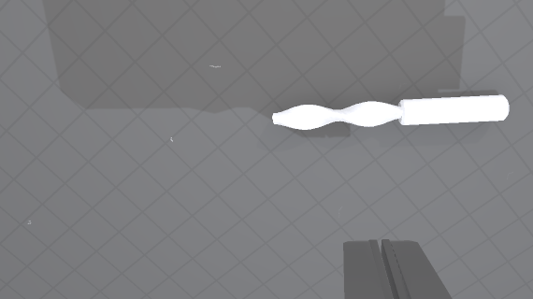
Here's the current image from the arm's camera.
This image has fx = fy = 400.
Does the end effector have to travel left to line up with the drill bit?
no

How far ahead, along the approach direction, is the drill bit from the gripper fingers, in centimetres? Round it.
around 5 centimetres

